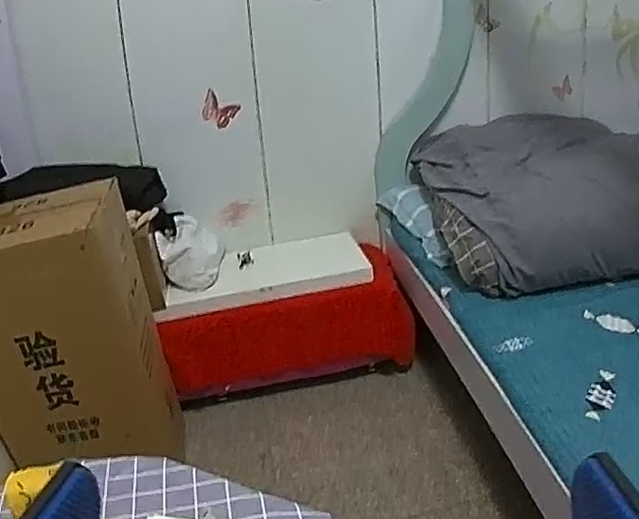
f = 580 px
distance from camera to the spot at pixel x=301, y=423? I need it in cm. In camera coordinates, the spot at pixel x=301, y=423 has a depth of 173.0 cm.
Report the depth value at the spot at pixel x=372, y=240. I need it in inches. The distance between the lens and the spot at pixel x=372, y=240 is 81.5 in.
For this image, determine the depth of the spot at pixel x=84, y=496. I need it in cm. The spot at pixel x=84, y=496 is at a depth of 10.3 cm.
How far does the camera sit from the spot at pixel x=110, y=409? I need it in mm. From the viewpoint of this photo, the spot at pixel x=110, y=409 is 1331 mm away.
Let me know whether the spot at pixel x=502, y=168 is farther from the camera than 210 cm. no
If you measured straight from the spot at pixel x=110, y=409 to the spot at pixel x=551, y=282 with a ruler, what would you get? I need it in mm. The distance from the spot at pixel x=110, y=409 to the spot at pixel x=551, y=282 is 1167 mm.
